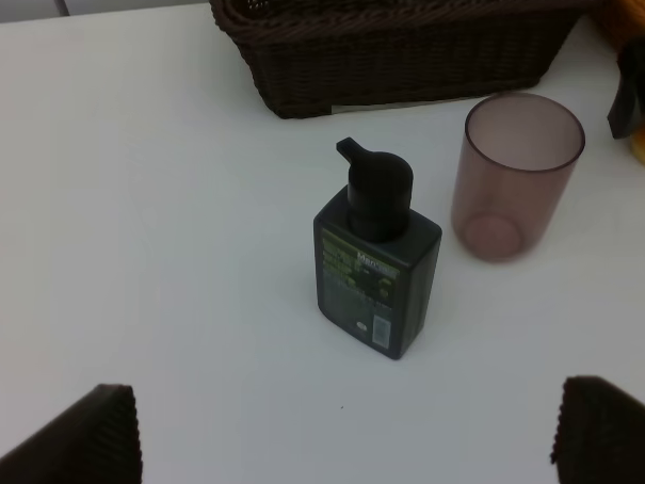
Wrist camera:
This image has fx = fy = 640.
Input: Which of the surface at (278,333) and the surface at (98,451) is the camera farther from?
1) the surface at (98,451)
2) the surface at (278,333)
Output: 2)
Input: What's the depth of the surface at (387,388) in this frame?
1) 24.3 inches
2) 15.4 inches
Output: 2)
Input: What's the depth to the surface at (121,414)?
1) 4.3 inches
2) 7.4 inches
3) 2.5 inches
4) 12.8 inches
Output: 1)
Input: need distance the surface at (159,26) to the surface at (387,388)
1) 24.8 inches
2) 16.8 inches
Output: 2)
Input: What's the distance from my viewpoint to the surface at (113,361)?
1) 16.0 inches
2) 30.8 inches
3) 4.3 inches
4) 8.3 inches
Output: 1)
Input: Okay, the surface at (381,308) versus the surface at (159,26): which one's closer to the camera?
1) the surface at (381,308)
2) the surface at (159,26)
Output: 1)
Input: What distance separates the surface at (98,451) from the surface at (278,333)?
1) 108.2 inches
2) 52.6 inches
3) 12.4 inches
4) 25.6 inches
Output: 3)
